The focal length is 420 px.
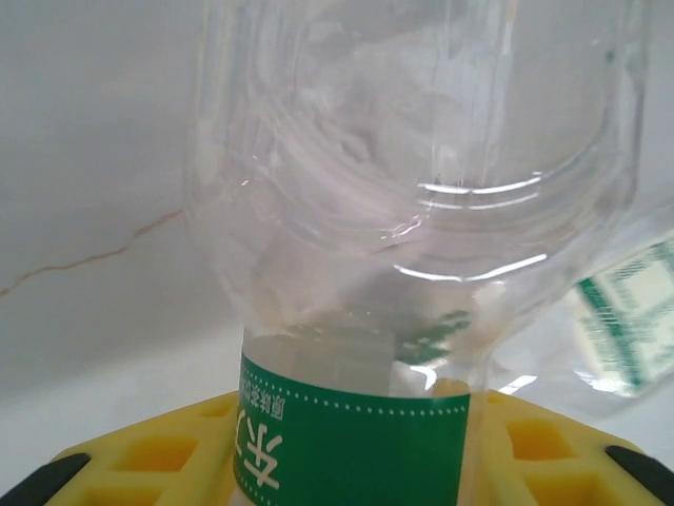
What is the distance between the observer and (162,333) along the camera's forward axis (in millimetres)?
147

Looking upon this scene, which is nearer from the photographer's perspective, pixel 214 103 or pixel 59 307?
pixel 59 307

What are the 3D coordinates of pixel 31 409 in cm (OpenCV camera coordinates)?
(-9.8, 5.0, 13.0)

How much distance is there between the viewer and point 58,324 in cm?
13.7

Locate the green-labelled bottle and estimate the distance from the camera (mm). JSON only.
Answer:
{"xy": [353, 454], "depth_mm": 53}

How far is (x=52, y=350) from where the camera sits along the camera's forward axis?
0.135m

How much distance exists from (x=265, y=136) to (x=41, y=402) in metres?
0.125

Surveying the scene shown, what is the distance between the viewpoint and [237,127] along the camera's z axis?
0.563 feet

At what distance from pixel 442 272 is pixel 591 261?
0.093 metres

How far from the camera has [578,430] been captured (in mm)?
68

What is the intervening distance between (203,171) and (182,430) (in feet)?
0.376

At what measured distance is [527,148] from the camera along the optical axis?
8.89 inches

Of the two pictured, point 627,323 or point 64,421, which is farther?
point 627,323

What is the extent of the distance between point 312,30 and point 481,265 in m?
0.135

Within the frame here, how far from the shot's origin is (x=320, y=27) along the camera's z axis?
0.191 meters

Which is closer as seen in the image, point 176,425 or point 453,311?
point 176,425

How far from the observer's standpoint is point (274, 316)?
164mm

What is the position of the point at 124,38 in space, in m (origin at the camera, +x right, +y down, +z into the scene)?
(-0.083, -0.083, 0.160)
